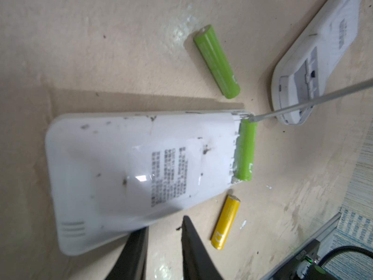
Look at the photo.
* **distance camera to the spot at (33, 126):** 5.2 centimeters
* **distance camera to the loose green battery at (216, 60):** 9.0 centimeters
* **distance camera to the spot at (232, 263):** 18.4 centimeters
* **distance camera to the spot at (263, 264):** 24.6 centimeters
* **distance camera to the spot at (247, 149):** 10.7 centimeters
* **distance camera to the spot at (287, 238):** 28.2 centimeters
